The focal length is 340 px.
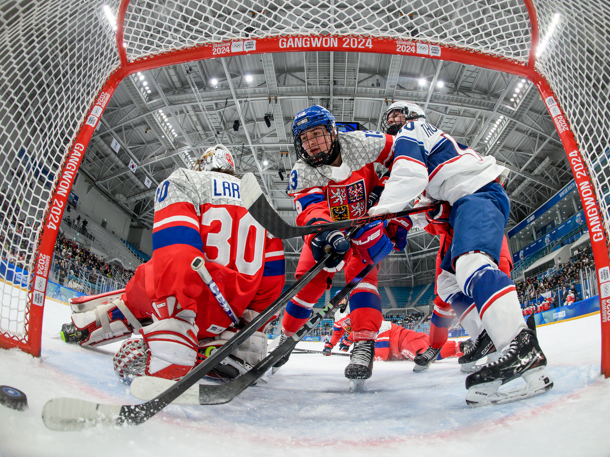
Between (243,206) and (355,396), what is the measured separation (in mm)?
1057

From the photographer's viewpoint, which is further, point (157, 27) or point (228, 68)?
point (228, 68)

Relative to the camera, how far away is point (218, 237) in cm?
168

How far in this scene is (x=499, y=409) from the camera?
42.1 inches

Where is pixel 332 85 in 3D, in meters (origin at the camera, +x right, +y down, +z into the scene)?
(0.79, -4.03, 9.60)

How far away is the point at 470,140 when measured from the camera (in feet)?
37.7

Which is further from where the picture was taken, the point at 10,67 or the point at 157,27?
the point at 157,27

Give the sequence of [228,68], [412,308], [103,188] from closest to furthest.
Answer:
[228,68] → [103,188] → [412,308]

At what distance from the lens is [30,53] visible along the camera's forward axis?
64.2 inches

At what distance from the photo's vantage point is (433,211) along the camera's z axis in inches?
68.9

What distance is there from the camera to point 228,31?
7.58 feet

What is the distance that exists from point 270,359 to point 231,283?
426 mm

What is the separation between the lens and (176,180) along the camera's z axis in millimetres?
1632

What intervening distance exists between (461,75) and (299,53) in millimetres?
4729

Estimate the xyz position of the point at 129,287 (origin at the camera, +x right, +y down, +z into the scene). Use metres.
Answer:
(-1.05, 0.35, 2.06)

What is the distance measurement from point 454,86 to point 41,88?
35.1 ft

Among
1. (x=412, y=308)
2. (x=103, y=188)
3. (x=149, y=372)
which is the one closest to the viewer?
(x=149, y=372)

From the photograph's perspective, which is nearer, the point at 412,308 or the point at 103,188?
the point at 103,188

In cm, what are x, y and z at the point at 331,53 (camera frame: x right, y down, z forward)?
(69, -453, 879)

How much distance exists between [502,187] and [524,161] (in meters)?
14.4

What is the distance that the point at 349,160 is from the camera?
2054 millimetres

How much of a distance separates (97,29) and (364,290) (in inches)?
87.6

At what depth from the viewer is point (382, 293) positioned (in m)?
23.7
